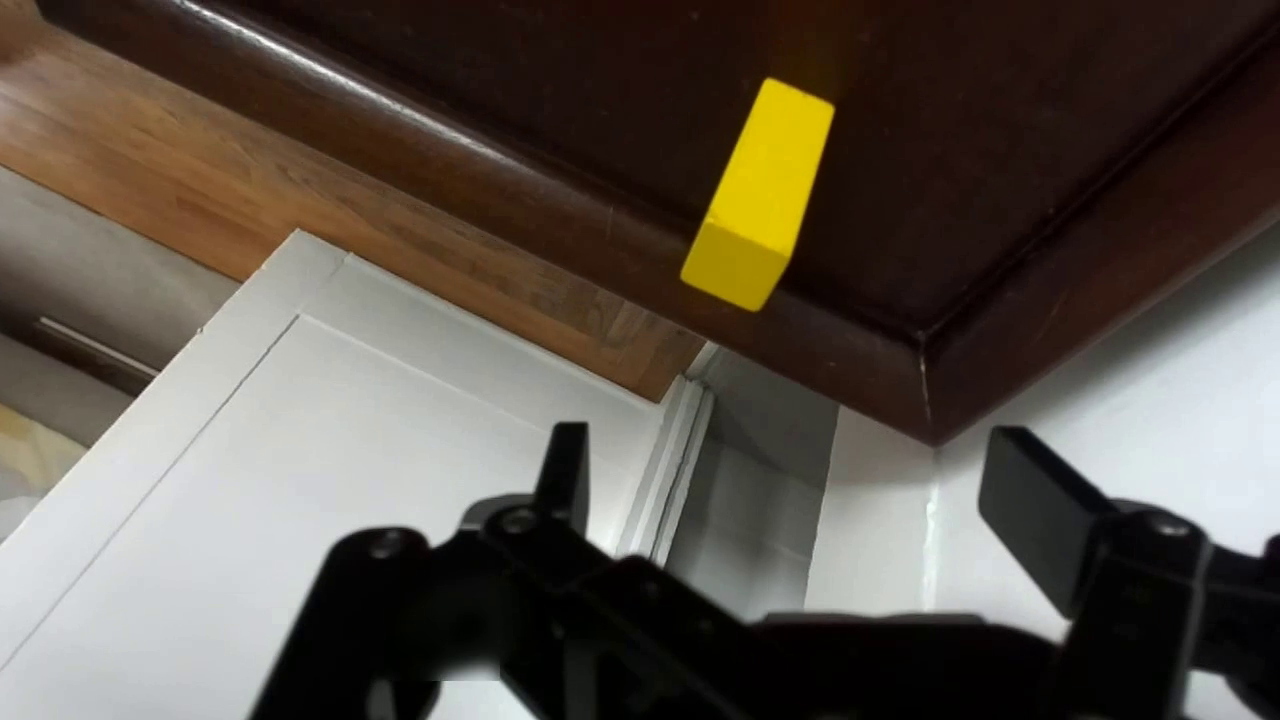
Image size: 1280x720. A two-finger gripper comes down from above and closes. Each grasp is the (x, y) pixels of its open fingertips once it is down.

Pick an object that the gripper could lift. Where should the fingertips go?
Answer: [[684, 174], [826, 236]]

